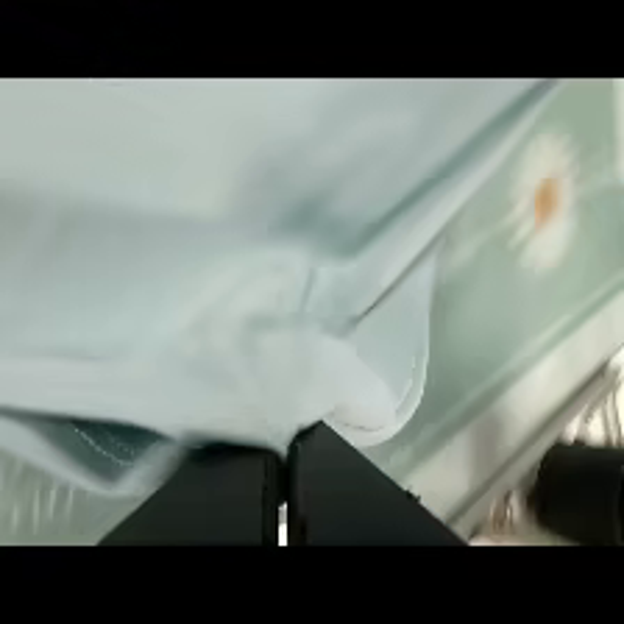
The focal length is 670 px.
[request] Which is closer to the camera if you compare point (617, 316) and point (530, 433)?
[reply] Point (530, 433).
[request] Depth reading at point (433, 477)?
[reply] Roughly 526 mm.
[request] what is distance between point (433, 477) and point (519, 469)
[reply] Roughly 118 mm.
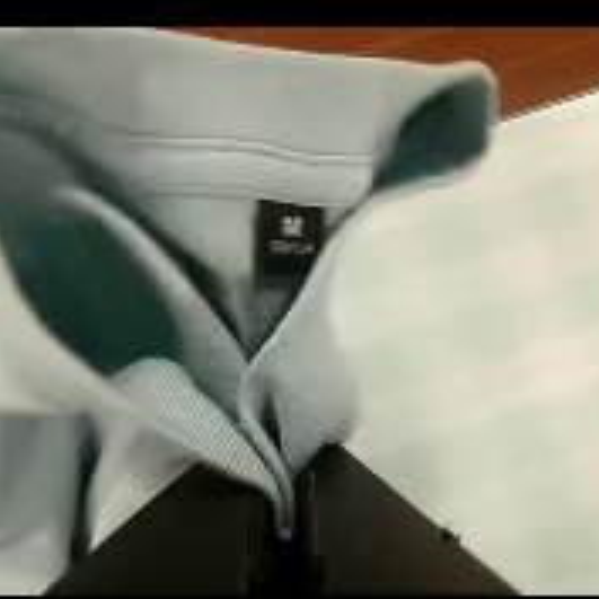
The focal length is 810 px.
[request] Depth reading at point (489, 329)?
[reply] Roughly 558 mm.
[request] what is distance between point (489, 329) and point (370, 357)
[reply] Roughly 83 mm.
